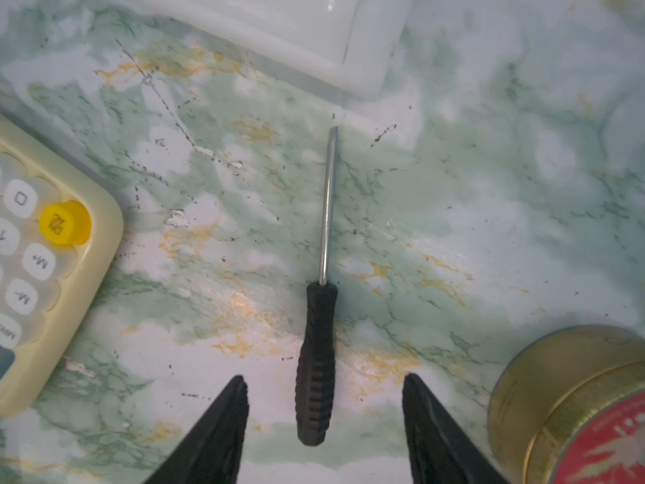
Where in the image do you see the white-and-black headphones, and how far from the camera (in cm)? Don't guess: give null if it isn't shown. null
Where in the image do you see the red lid, and how far from the camera (in cm)? Don't guess: give null if it isn't shown. (608, 416), 10.4 centimetres
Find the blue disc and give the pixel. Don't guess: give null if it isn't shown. null
